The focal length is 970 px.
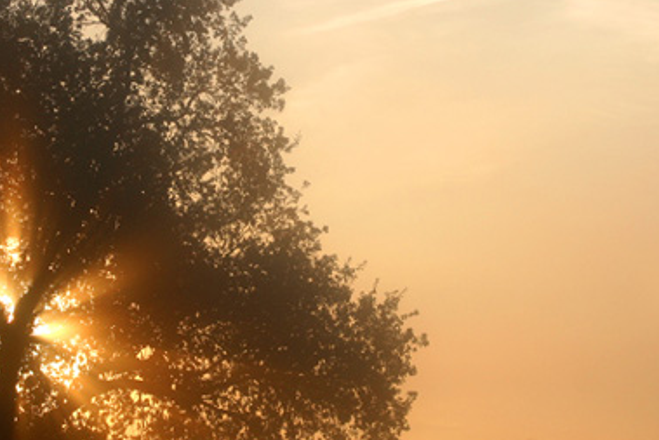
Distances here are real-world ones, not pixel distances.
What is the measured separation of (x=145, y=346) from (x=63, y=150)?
5.66 m

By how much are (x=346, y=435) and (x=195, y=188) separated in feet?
26.1

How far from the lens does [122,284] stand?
24374 millimetres

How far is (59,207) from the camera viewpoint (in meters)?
23.3

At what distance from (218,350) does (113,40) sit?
8570 mm

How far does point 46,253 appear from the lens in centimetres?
2387

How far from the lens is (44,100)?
23.1 meters

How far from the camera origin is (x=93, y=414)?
2472 centimetres

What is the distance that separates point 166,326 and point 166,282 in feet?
4.26

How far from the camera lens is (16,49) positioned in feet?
76.7

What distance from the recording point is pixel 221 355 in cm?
2527

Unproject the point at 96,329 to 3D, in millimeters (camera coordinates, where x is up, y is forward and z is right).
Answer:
(-2802, 24647, -5964)

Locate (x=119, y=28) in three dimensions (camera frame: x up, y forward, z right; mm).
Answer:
(5055, 25610, -5571)

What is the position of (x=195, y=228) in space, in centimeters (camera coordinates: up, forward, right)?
(-22, 2465, -342)

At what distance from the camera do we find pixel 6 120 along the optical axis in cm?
2325

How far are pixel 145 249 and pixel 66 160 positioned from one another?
9.66 ft

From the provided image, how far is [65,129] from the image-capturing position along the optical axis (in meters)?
22.6

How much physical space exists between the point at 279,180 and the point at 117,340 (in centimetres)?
637
